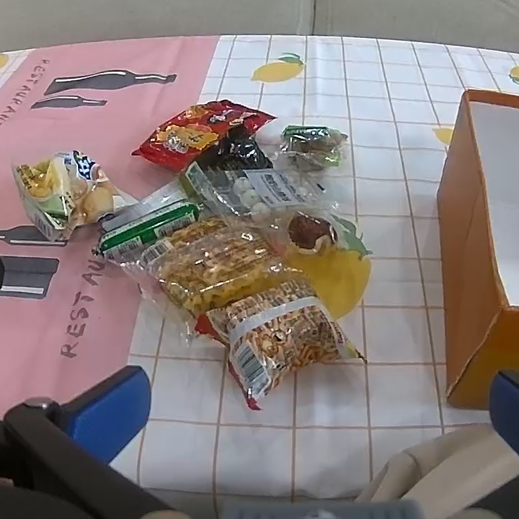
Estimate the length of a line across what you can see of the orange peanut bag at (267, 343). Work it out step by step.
Real span ≈ 7.0 cm
Edge pixels: (228, 362), (329, 315)
Apparent span = sqrt((329 - 228)^2 + (362 - 315)^2) = 111 px
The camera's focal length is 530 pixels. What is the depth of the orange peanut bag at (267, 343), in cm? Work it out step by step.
Depth = focal length * real span / apparent span = 530 * 7.0 / 111 = 33.4 cm
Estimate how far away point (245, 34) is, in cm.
71.7
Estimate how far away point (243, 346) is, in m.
0.321
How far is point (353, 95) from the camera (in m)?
0.593
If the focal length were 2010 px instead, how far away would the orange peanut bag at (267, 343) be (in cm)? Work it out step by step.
Depth = focal length * real span / apparent span = 2010 * 7.0 / 111 = 126.8 cm
